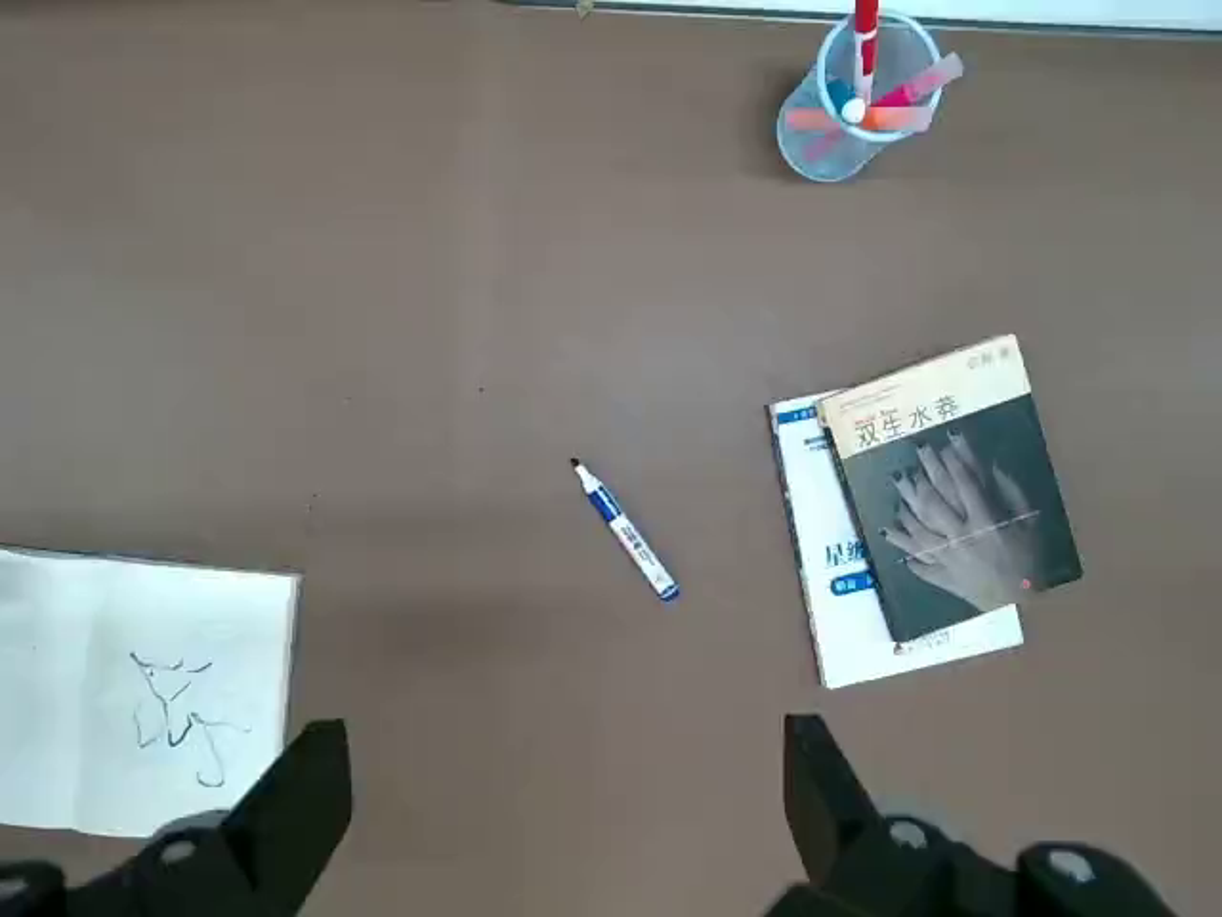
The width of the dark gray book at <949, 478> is 16.3 centimeters.
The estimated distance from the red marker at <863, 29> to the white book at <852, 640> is 45.2 centimeters.
